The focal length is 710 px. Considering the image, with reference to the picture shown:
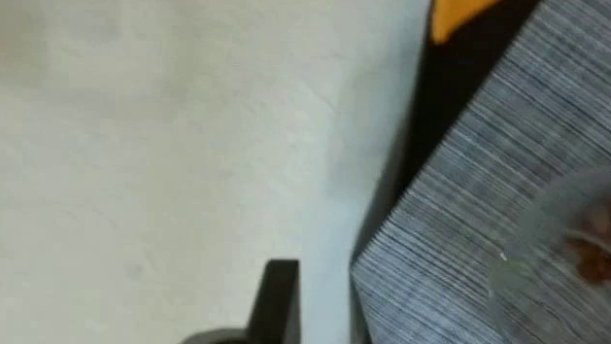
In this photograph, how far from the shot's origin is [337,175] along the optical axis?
416 mm

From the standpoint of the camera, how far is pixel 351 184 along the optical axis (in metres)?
0.430

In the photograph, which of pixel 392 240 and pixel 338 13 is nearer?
pixel 338 13

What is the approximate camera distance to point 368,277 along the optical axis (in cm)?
45.8

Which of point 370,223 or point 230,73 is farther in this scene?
point 370,223

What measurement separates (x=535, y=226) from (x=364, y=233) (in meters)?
0.113

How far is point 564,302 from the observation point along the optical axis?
1.312 ft

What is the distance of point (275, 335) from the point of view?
0.411 feet

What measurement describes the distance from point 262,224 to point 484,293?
0.472 feet

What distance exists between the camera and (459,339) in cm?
44.3

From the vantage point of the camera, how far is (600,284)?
1.265ft

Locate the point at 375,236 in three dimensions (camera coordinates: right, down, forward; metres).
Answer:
(0.044, 0.041, 0.447)

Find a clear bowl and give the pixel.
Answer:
(554,316)

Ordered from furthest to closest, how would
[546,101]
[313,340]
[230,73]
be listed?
[313,340] → [546,101] → [230,73]

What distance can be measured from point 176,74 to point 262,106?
5.3cm

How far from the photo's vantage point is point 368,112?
1.345 ft

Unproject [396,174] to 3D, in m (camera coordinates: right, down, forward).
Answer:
(0.057, 0.002, 0.440)

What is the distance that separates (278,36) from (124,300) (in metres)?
0.147
